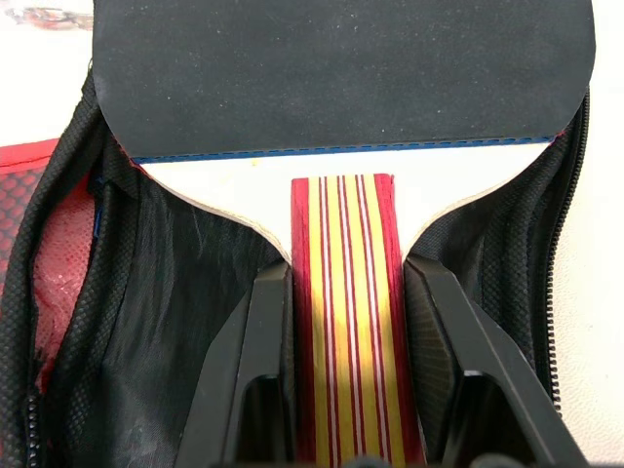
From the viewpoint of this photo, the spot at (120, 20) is 4.6 in away.
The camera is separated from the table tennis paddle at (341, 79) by 4.3 in.
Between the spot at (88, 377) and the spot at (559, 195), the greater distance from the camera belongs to the spot at (559, 195).
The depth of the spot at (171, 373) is 4.3 in.
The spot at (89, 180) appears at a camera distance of 4.9 in.
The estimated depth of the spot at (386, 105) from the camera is 4.2 in.
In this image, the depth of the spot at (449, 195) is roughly 3.8 in.
